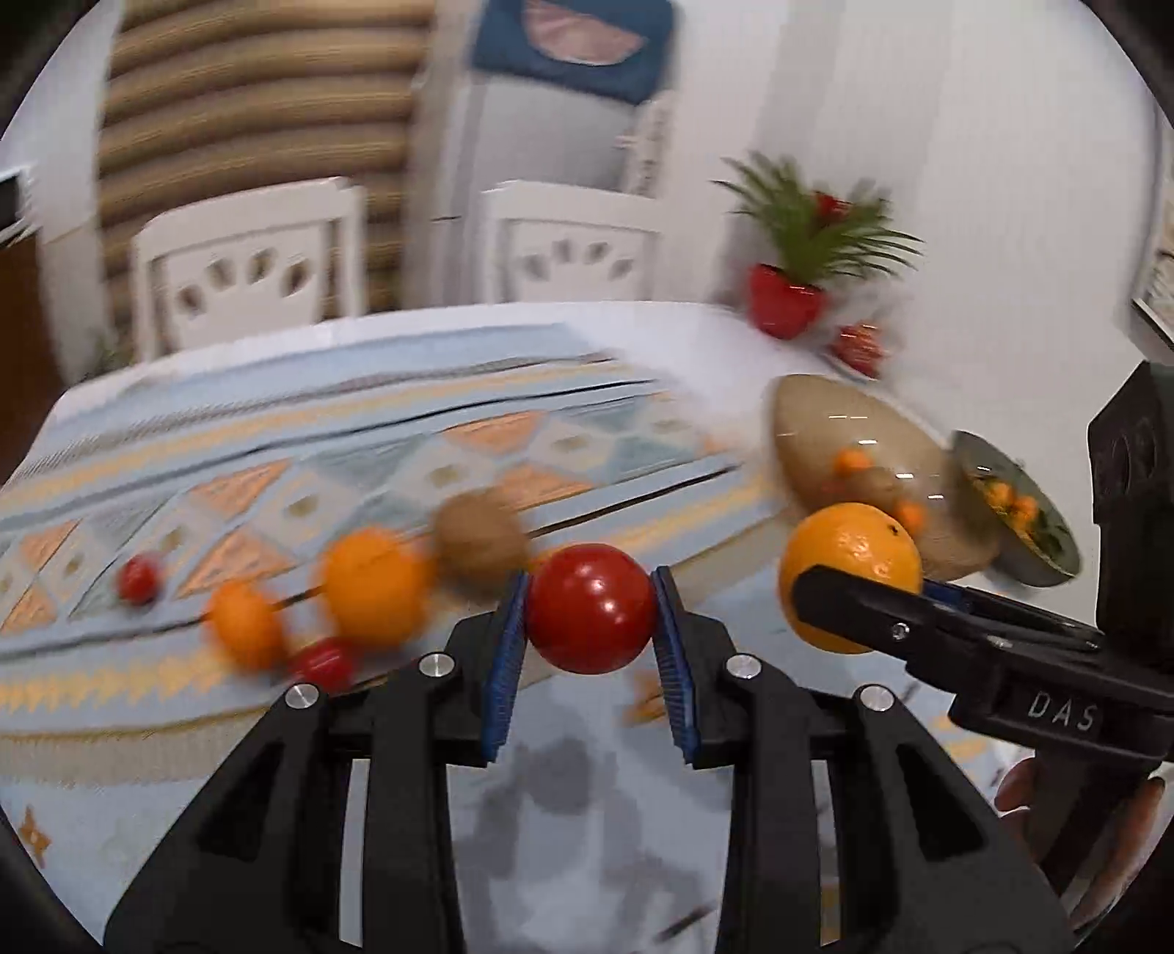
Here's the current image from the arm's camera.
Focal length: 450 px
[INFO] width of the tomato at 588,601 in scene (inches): 1.2
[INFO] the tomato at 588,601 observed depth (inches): 4.0
